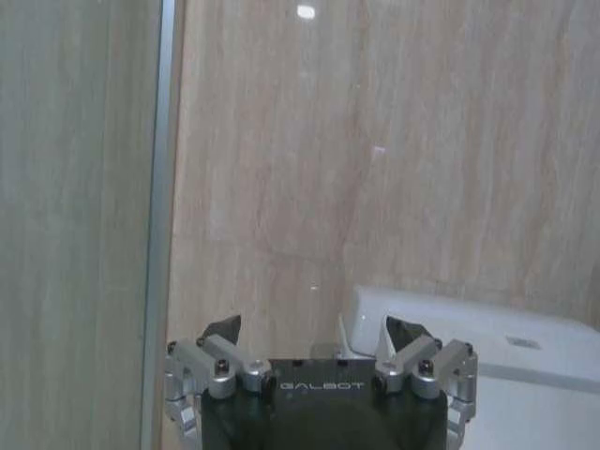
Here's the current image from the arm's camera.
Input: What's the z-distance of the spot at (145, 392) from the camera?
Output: It's roughly 63.9 cm from the lens.
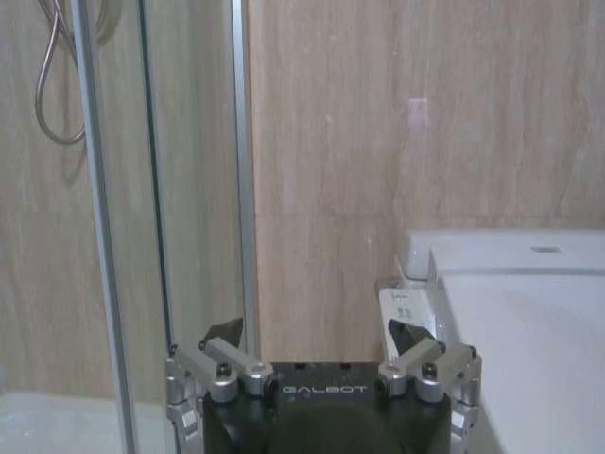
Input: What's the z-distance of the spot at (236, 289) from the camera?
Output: It's roughly 82.2 cm from the lens.
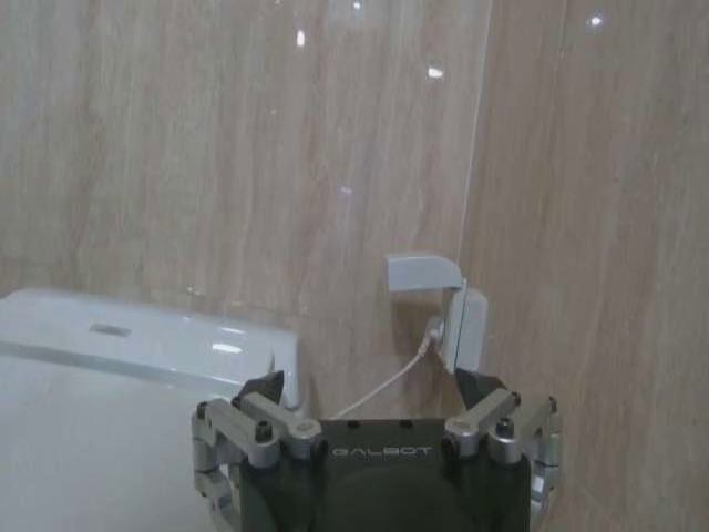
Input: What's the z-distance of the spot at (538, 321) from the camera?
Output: It's roughly 42.2 cm from the lens.
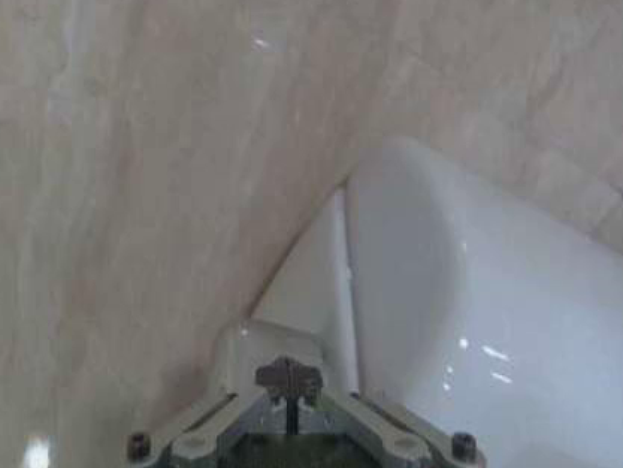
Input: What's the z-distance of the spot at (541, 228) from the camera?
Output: It's roughly 28.6 cm from the lens.
